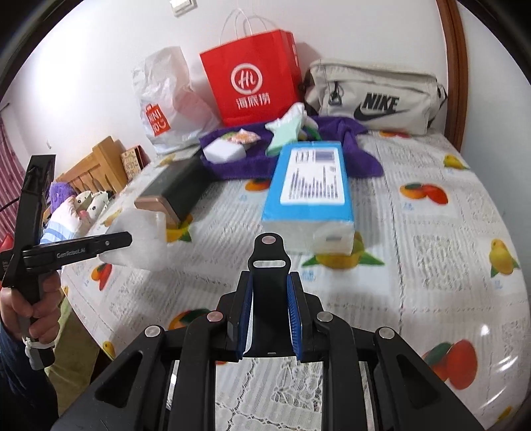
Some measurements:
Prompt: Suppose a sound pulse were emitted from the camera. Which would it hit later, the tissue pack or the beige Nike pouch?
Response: the beige Nike pouch

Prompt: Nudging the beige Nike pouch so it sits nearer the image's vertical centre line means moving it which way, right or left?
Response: left

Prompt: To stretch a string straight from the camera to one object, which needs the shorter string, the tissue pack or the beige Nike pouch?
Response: the tissue pack

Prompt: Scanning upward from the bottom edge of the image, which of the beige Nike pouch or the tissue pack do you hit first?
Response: the tissue pack

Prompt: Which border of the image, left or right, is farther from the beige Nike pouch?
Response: left

